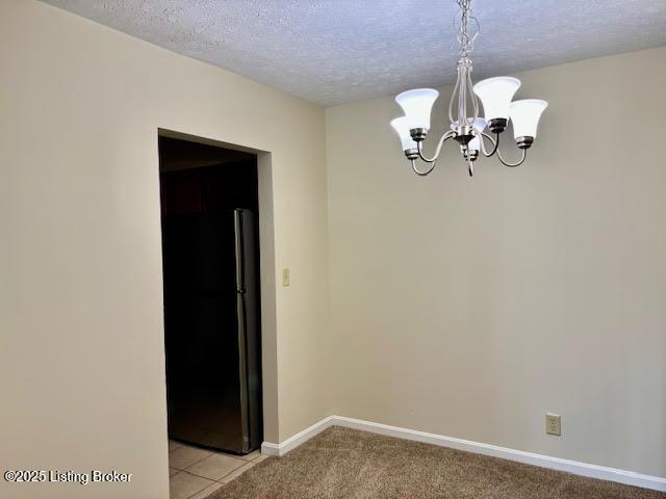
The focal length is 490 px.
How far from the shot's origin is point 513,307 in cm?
290

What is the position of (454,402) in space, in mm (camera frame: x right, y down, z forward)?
(780, 988, 3123)

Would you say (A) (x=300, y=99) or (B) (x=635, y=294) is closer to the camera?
(B) (x=635, y=294)

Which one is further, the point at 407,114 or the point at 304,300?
the point at 304,300

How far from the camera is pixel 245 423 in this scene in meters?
3.14

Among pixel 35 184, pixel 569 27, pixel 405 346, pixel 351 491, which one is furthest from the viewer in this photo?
pixel 405 346

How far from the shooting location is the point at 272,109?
3.06 m

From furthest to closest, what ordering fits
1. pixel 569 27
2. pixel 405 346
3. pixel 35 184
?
1. pixel 405 346
2. pixel 569 27
3. pixel 35 184

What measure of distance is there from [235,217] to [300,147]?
0.68m

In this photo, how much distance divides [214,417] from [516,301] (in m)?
2.08

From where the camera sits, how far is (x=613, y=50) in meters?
2.52

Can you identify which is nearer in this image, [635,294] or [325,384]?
[635,294]

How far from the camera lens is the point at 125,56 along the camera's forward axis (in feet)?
7.28

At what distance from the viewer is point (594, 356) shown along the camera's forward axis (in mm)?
2697

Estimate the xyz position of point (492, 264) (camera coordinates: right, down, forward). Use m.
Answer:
(0.97, 0.09, 2.96)

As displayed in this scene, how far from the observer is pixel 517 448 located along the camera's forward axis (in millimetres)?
2918

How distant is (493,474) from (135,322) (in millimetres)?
2115

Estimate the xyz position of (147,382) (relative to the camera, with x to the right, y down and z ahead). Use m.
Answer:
(-0.88, 0.63, 2.30)

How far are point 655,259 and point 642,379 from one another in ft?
2.12

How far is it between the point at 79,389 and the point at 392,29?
207cm

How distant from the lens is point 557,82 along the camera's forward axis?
2.73 metres

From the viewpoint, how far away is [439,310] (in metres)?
3.14

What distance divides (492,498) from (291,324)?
153 cm
